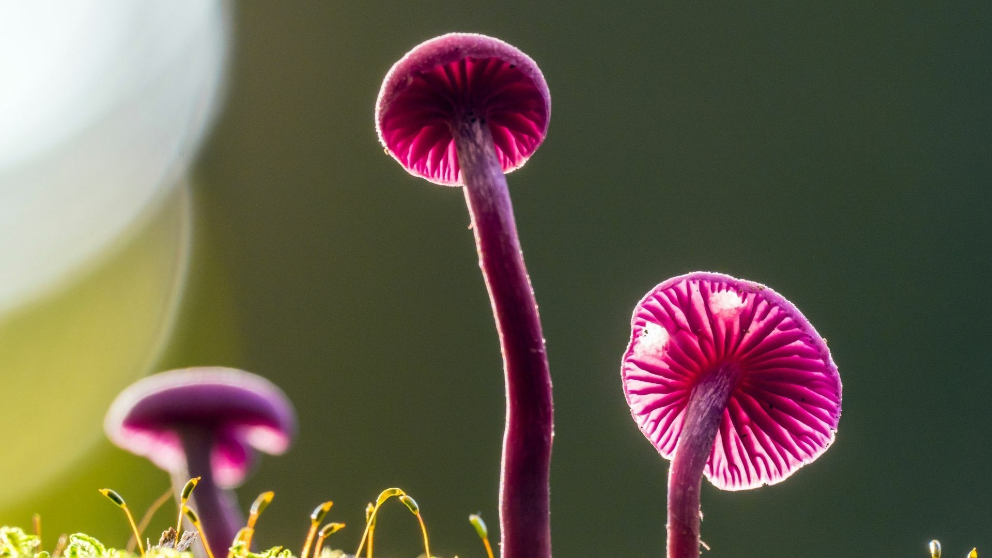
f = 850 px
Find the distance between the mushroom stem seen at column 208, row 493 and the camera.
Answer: 10.3 cm
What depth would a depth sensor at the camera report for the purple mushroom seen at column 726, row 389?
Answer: 7.6 cm
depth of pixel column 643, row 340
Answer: 8.0 cm
